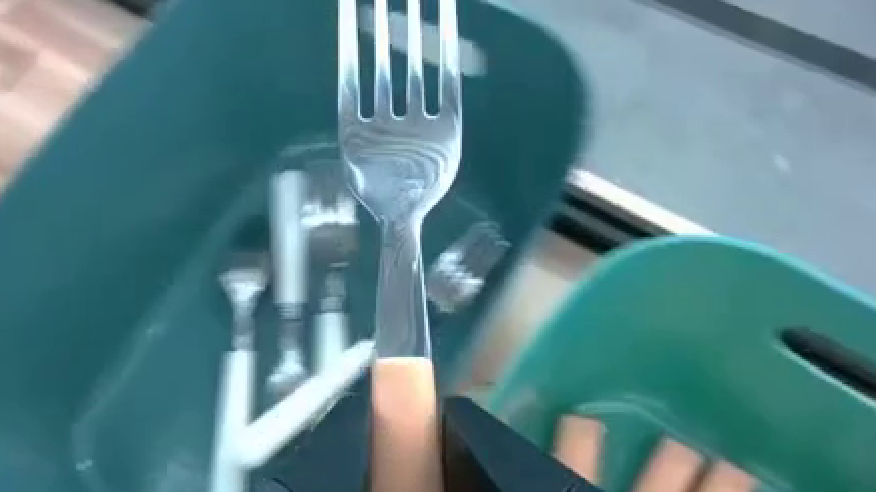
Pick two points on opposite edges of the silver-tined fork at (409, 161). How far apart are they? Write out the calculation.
Physical size ≈ 2.2 cm
Opposite edges: (344, 161), (459, 161)
Size in pixels = 459 − 344 = 115 px
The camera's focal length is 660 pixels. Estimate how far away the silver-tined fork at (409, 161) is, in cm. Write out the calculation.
Distance = focal length × physical size ÷ size in pixels = 660 × 2.2 ÷ 115 = 12.6 cm
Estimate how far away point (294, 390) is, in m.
0.320
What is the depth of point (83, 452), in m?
0.327
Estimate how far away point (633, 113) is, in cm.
135.9
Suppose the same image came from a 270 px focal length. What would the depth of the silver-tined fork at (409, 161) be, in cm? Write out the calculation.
Distance = focal length × physical size ÷ size in pixels = 270 × 2.2 ÷ 115 = 5.2 cm
